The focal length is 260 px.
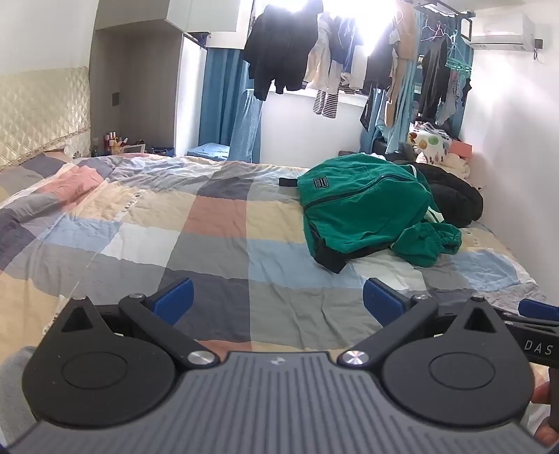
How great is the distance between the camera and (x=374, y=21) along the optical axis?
4.400 ft

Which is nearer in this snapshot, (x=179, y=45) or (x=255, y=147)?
(x=179, y=45)

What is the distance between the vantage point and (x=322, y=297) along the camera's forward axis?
483 mm

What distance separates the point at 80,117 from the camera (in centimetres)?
97.1

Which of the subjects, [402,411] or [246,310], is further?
[246,310]

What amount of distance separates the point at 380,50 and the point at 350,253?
1453 mm

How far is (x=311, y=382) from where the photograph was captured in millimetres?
52

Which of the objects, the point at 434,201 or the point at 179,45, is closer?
the point at 434,201

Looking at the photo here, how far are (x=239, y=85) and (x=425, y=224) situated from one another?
2.04 metres

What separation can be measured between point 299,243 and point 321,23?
175.4 centimetres

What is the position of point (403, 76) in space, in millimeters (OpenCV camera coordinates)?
(823, -969, 1418)

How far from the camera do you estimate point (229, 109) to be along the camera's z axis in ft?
7.20

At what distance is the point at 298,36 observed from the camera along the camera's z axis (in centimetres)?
127.3

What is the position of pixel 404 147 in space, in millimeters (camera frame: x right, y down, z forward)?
(986, -586, 1862)

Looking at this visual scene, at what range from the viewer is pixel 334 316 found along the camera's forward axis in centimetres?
43.7

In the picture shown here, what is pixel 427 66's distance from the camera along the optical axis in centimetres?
154.7

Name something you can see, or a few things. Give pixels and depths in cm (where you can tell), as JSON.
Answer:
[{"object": "padded headboard", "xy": [38, 112]}, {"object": "crumpled green jacket", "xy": [363, 206], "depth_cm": 71.5}, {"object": "rail", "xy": [445, 13]}, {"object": "black garment", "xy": [454, 196], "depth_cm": 81.9}, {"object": "checked quilt", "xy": [210, 224], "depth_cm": 68.7}]

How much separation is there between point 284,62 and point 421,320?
65.40 inches
